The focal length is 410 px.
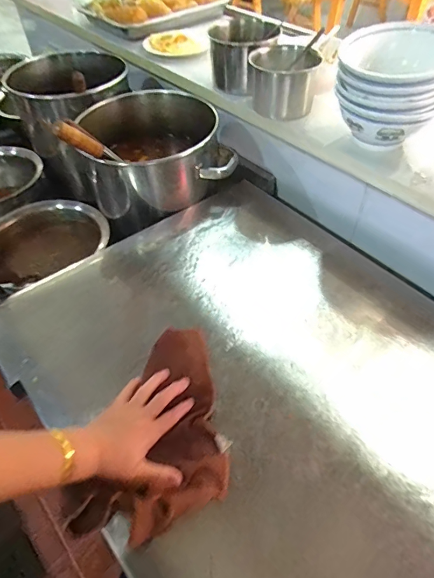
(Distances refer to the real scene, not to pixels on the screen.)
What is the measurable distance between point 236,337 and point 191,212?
35.9cm

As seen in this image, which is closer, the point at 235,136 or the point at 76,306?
the point at 76,306

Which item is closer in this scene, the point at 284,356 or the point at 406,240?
the point at 284,356

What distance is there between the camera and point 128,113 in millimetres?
931

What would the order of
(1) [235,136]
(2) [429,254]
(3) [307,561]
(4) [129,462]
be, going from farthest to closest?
1. (1) [235,136]
2. (2) [429,254]
3. (4) [129,462]
4. (3) [307,561]

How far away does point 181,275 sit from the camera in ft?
2.427

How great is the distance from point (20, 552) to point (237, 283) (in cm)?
103.4

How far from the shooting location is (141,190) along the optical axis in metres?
0.842

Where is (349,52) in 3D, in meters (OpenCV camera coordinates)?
(0.216, -0.386, 0.672)

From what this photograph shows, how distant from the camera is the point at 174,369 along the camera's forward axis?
59.4cm

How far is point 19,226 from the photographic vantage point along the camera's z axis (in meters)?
0.938

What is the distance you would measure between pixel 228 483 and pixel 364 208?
0.625 meters

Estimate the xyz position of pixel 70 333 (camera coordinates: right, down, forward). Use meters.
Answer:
(-0.240, 0.074, 0.674)

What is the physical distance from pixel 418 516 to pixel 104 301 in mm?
541

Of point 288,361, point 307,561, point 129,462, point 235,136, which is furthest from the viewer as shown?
point 235,136

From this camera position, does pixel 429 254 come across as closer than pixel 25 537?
Yes

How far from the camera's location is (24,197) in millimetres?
1034

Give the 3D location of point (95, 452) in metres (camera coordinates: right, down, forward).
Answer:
(-0.141, 0.191, 0.478)

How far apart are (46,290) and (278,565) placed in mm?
562

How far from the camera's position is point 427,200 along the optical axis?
691 millimetres

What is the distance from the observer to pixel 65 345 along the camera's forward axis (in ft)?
2.174

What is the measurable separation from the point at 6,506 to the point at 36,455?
3.212ft

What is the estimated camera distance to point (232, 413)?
1.864ft
